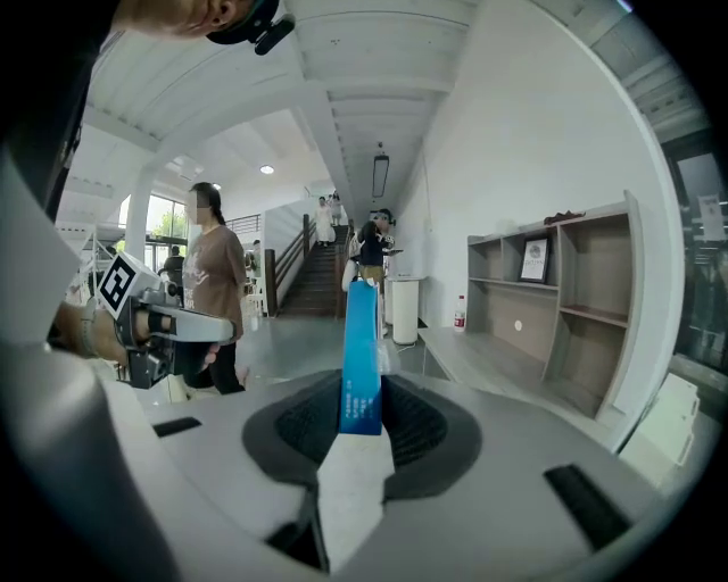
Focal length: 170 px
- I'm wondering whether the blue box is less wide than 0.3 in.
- No.
